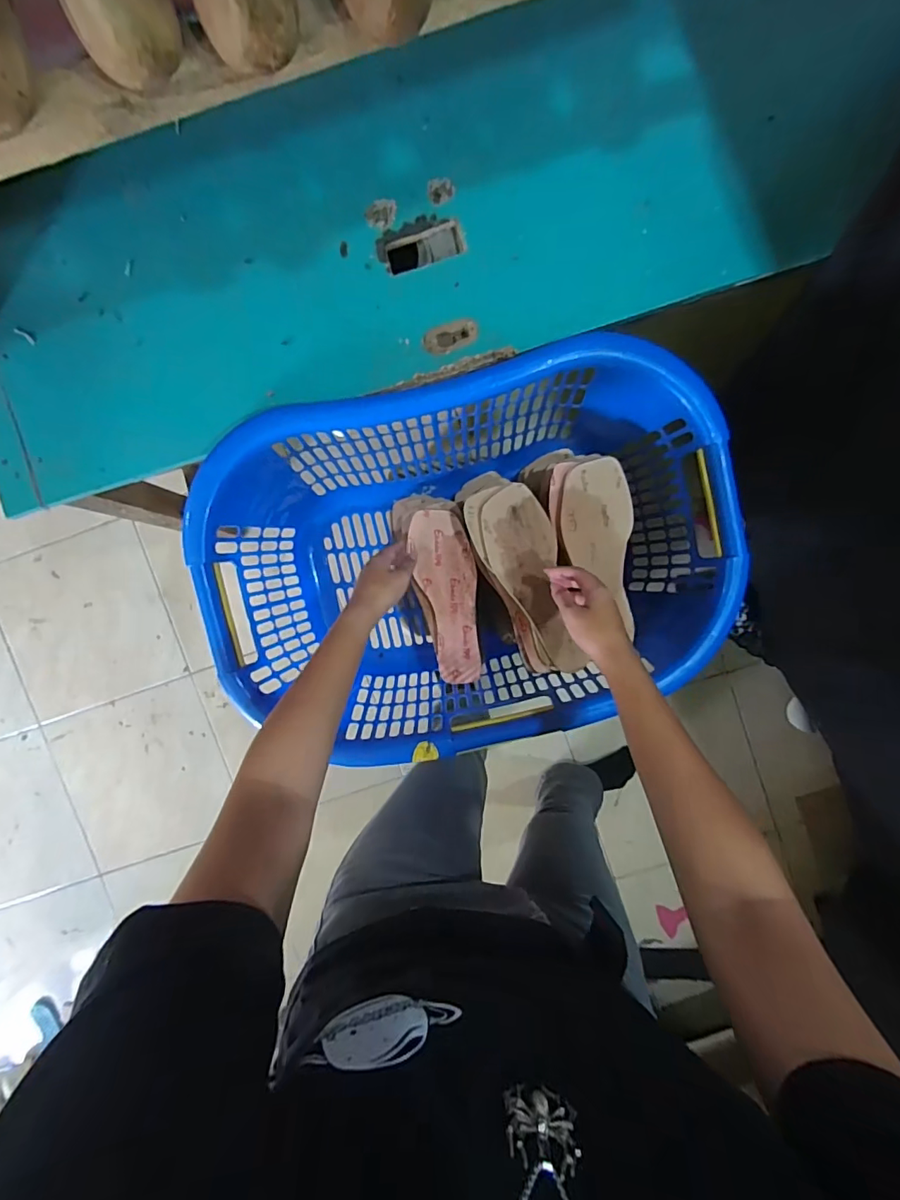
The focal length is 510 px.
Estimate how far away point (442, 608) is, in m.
0.673
